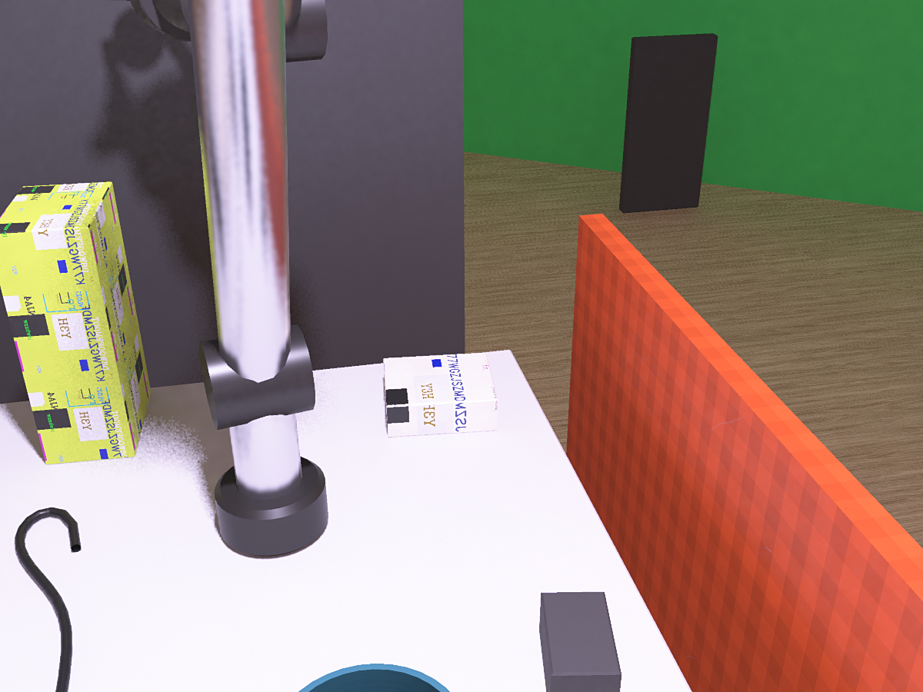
Assess if the spot at pixel (204, 160) is at a larger distance from the camera than the box at (440, 394). (Y/N) N
Assess if the spot at pixel (67, 406) is at a larger distance from the camera than the spot at pixel (858, 488). (Y/N) Y
Assess if the spot at pixel (605, 363) is at a larger distance from the camera than the block at (578, 643). (Y/N) Y
Assess if the spot at pixel (111, 237) is at a larger distance from the camera than the spot at pixel (518, 42). (Y/N) N
